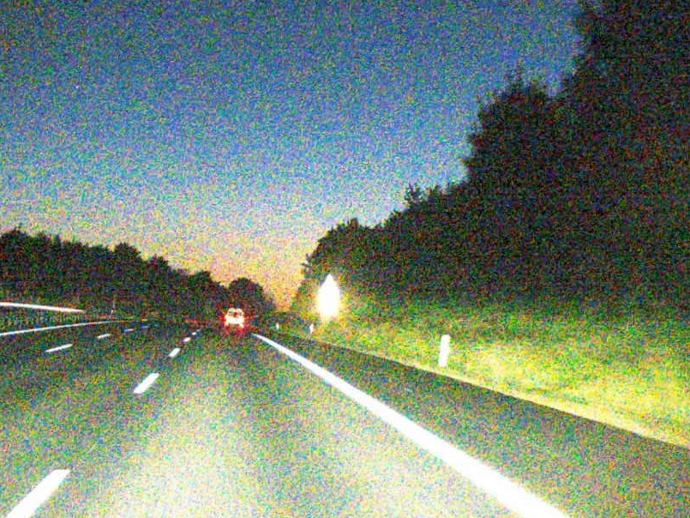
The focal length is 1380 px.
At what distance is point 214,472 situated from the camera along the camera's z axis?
41.7 feet

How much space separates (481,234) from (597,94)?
751 inches

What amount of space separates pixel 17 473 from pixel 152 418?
249 inches

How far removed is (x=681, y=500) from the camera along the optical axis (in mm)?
11272

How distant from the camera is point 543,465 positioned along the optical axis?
545 inches

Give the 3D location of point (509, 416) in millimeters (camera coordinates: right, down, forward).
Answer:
(2348, 2140, 19882)

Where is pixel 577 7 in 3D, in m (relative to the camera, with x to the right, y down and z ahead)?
(6.42, -6.63, 39.01)

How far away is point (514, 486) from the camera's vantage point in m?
12.0

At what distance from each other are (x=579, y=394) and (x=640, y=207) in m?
7.63

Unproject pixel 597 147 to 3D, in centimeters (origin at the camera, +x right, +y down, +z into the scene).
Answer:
(690, -289, 3857)

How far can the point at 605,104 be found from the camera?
127 feet

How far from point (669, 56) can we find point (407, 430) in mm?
20334

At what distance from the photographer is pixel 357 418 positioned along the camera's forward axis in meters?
19.0

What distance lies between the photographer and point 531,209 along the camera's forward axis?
4770 centimetres

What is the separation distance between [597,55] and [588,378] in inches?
637

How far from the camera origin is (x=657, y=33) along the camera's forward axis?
119 ft

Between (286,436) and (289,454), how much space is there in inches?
82.2

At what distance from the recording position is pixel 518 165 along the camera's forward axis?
59695 millimetres

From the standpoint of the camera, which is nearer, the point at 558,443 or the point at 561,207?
the point at 558,443

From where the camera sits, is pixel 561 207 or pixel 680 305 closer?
pixel 680 305

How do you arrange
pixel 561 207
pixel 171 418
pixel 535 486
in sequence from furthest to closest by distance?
1. pixel 561 207
2. pixel 171 418
3. pixel 535 486

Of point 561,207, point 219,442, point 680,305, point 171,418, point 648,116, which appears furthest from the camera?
point 561,207

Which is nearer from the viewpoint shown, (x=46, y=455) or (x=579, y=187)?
(x=46, y=455)
